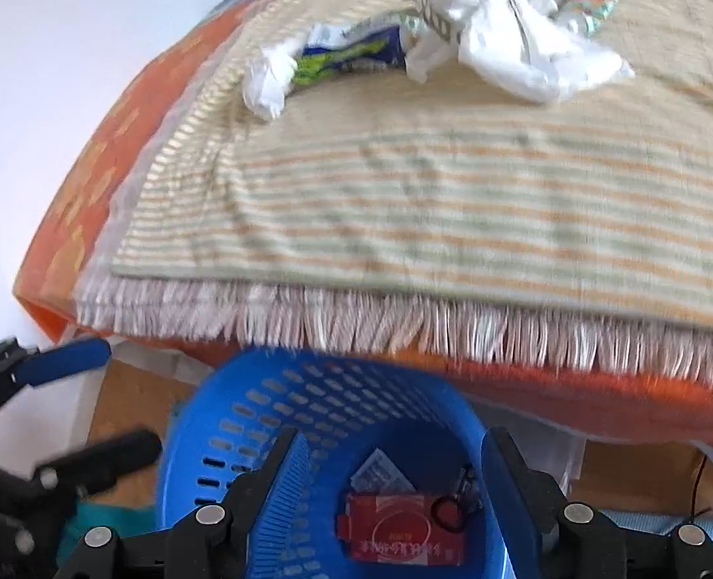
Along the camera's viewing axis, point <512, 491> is 79mm out.
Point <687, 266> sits 122mm from the camera.
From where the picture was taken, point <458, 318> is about 158mm away.
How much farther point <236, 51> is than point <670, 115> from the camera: 257mm.
